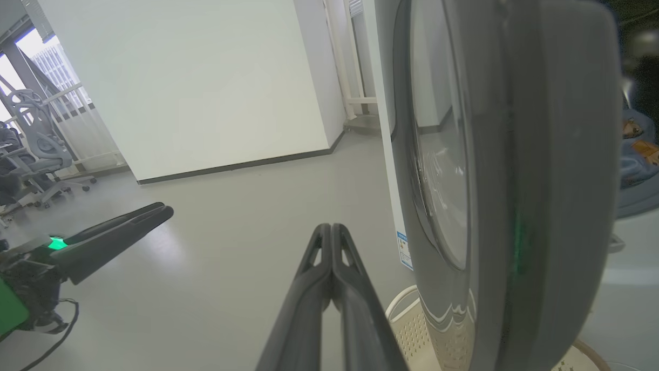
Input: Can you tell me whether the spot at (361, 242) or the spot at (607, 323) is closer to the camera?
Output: the spot at (607, 323)
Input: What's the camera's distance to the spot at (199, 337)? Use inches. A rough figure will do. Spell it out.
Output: twenty-eight inches
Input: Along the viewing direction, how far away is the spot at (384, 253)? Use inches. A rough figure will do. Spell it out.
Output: thirty-five inches
